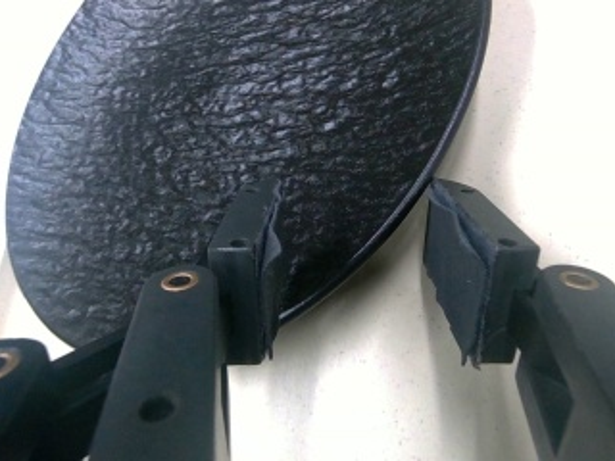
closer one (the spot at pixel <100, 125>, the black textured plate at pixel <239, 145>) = black textured plate at pixel <239, 145>
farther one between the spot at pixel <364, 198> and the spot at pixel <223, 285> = spot at pixel <364, 198>
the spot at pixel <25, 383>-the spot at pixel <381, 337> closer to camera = spot at pixel <25, 383>
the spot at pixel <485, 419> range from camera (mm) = 99
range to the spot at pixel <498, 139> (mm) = 118
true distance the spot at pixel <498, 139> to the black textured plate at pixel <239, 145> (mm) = 88
